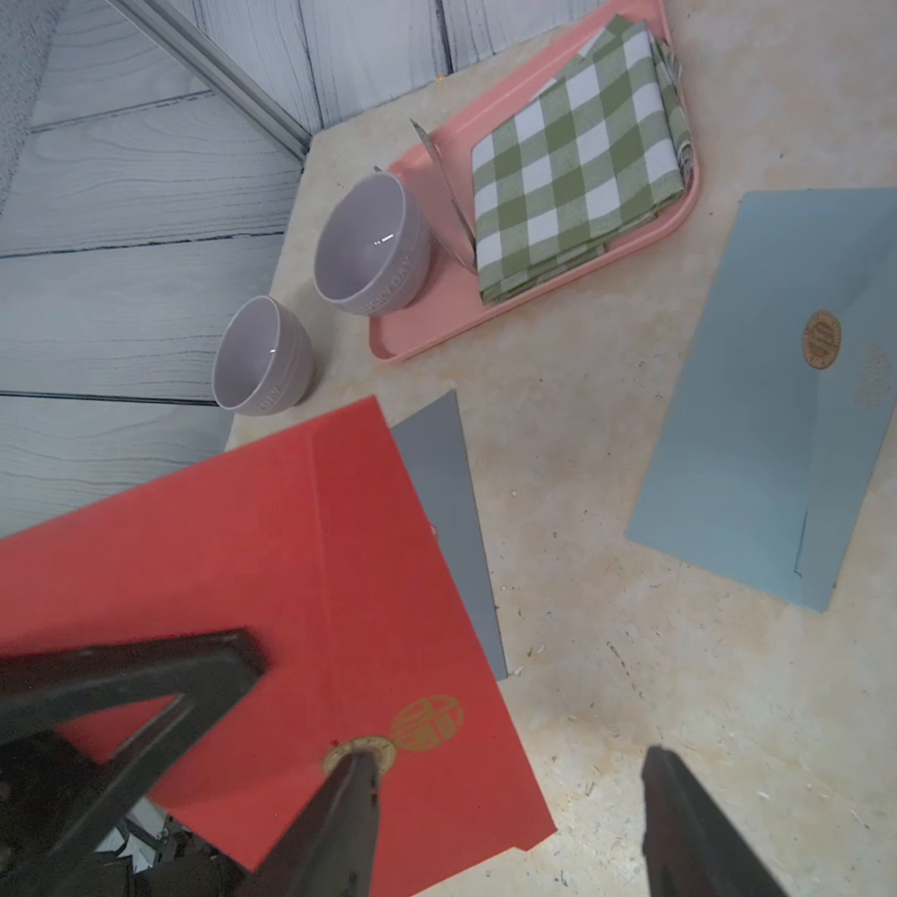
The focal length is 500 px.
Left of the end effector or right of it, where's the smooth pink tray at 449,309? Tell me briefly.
Pretty sure it's left.
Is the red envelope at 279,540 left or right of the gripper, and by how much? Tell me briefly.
Should be 5 cm to the left.
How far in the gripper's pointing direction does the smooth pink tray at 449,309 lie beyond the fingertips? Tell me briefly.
The smooth pink tray at 449,309 is 39 cm ahead.
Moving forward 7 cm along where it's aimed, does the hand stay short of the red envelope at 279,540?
No.
